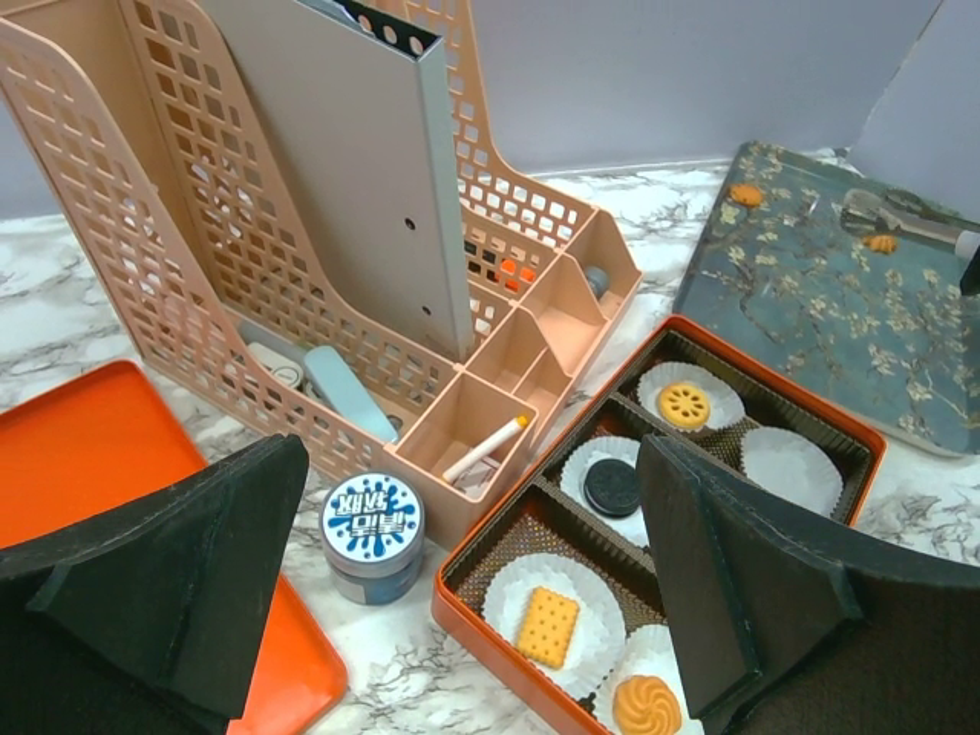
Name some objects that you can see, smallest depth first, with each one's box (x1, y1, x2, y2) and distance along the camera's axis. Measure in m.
1. gray binder: [199, 0, 473, 361], 0.293 m
2. round blue container: [320, 473, 424, 605], 0.365 m
3. square yellow cracker: [516, 586, 579, 669], 0.388 m
4. white paper liner: [594, 625, 703, 735], 0.391 m
5. beige plastic desk organizer: [0, 0, 640, 545], 0.393 m
6. white paper liner: [482, 553, 626, 698], 0.393 m
7. orange tray: [432, 315, 887, 735], 0.411 m
8. white marker: [443, 416, 530, 484], 0.412 m
9. brown divided tray: [433, 317, 885, 733], 0.440 m
10. orange tray: [0, 361, 348, 735], 0.442 m
11. black sandwich cookie: [583, 458, 640, 518], 0.459 m
12. white paper liner: [559, 436, 649, 547], 0.460 m
13. white paper liner: [741, 427, 844, 516], 0.500 m
14. white paper liner: [637, 361, 746, 433], 0.516 m
15. round yellow cookie: [658, 383, 710, 430], 0.519 m
16. dark green tray: [674, 142, 980, 453], 0.622 m
17. round yellow cookie: [727, 184, 764, 208], 0.760 m

